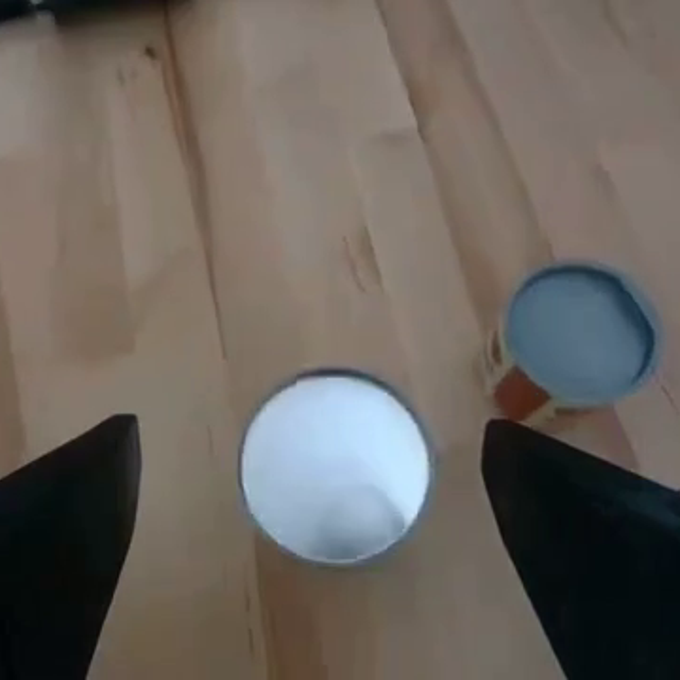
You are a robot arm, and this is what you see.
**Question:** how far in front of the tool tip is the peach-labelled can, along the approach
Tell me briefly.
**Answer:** I'd say 0.143 m.

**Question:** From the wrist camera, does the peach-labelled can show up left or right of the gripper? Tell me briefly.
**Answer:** From what I can see, right.

